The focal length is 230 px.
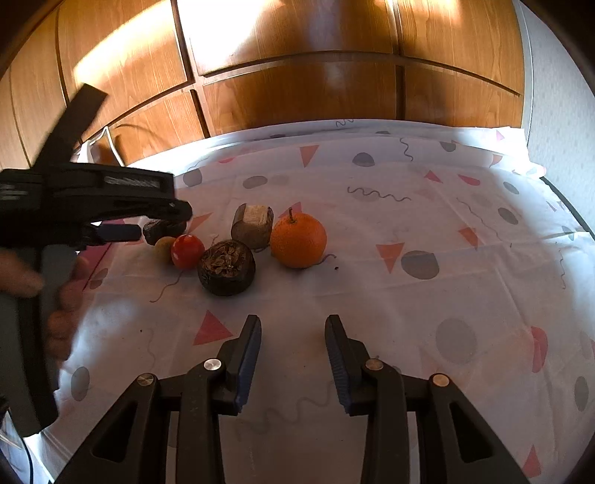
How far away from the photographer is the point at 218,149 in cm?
36.9

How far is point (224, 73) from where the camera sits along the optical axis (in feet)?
0.998

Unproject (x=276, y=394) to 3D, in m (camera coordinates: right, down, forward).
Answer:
(-0.008, 0.068, 0.102)

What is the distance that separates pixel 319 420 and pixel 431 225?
175 mm

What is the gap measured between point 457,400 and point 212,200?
27.4cm

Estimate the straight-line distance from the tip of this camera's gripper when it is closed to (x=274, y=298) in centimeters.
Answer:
2.4

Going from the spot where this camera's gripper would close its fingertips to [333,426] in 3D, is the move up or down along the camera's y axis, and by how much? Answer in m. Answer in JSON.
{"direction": "down", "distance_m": 0.042}

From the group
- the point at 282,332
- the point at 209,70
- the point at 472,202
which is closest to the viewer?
the point at 282,332

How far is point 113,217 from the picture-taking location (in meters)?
0.105

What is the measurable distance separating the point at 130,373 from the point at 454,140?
55.4 centimetres

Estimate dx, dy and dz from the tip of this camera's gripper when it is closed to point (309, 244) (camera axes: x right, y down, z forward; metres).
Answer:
(0.010, -0.046, 0.018)

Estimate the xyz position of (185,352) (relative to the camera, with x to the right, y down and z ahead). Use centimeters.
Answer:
(-6.7, 5.7, 12.3)

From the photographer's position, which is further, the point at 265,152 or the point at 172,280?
the point at 265,152

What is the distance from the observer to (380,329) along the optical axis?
11.9cm

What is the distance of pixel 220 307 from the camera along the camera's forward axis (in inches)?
5.72

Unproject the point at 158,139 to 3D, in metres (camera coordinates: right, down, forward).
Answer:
(-0.290, -0.262, 0.385)

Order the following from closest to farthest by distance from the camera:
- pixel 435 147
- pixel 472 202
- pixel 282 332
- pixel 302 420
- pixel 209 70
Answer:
1. pixel 302 420
2. pixel 282 332
3. pixel 472 202
4. pixel 435 147
5. pixel 209 70

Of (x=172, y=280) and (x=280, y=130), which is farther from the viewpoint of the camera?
(x=280, y=130)

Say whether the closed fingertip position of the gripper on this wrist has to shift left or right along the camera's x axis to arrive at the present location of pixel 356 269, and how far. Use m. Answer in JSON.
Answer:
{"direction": "right", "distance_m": 0.043}

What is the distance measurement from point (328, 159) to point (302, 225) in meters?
0.163

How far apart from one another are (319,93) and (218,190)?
0.266 meters

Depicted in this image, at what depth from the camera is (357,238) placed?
0.176 meters

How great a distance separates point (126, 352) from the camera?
122mm

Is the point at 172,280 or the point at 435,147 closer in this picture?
the point at 172,280

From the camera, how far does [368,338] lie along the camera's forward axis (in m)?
0.117

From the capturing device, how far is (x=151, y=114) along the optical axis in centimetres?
34.1

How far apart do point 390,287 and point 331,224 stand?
7.9 cm
